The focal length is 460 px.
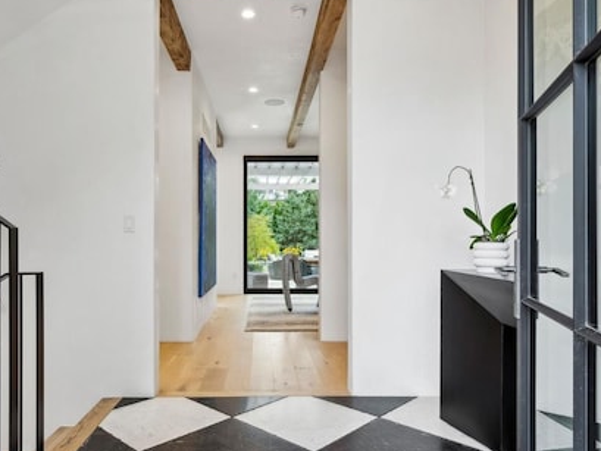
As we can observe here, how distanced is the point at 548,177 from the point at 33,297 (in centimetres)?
271

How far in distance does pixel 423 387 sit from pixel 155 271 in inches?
67.4

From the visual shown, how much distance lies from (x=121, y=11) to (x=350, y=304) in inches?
86.2

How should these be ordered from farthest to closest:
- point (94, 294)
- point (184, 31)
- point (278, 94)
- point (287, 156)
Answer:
1. point (287, 156)
2. point (278, 94)
3. point (184, 31)
4. point (94, 294)

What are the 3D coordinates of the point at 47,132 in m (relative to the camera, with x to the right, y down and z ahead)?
(-1.50, -0.55, 2.64)

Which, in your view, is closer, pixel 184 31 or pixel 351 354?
pixel 351 354

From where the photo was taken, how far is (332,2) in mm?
3062

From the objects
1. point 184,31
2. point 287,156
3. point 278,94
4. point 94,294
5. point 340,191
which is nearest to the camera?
point 94,294

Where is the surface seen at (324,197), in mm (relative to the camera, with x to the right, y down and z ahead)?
(211, -265, 4461)

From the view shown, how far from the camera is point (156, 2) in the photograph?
2.75 meters

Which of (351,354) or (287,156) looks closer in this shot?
(351,354)

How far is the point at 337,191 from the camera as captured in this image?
14.7 feet

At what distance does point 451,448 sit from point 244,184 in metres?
6.29

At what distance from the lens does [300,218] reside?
8567 millimetres

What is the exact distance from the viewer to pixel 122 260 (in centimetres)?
264

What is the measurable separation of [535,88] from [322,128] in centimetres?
320

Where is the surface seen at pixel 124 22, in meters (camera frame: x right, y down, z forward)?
(-1.04, -1.19, 2.67)

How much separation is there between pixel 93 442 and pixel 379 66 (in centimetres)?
248

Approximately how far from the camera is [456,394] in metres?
2.24

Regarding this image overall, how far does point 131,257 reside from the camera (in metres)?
2.64

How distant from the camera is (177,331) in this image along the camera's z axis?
4.21m

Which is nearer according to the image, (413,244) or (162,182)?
(413,244)

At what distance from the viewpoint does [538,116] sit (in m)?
1.36
